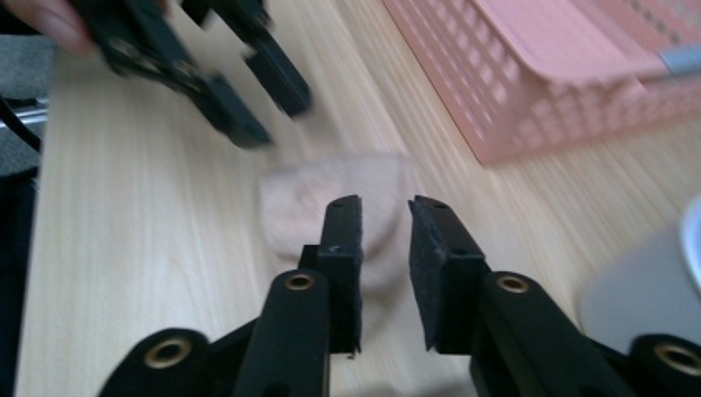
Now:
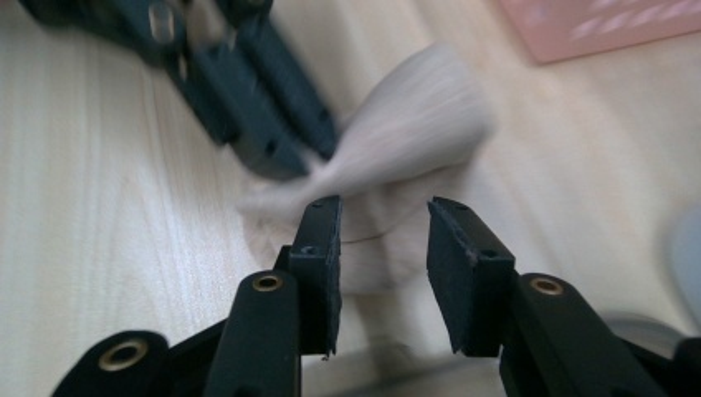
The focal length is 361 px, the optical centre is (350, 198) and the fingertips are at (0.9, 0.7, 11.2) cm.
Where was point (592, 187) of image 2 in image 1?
[526, 260]
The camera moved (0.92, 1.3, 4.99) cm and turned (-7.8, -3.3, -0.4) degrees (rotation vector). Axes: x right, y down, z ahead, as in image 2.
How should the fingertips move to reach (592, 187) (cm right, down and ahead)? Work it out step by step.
Match in image 1: (526, 260)
Lens distortion: small
Corrected for the turn = (526, 260) rotated by (7.8, 3.3, 0.4) degrees = (549, 213)
Shift in x = 549 - 592 = -43 px
Pixels from centre = 549 - 350 = 199 px
Depth = (focal length × move right - pixels from centre × move ahead) / shift = (361 × 0.92 - 199 × 4.99) / (-43) = (332.12 - 993.01) / (-43) = -660.89 / (-43) = 15.4 cm
Right of the camera ≈ 10.5 cm
Down from the camera ≈ -0.5 cm
Offset = (right, down, depth) - fingertips = (10.5, -0.5, 15.4) - (0.9, 0.7, 11.2) = (9.6, -1.2, 4.2) cm
Between the fingers? no
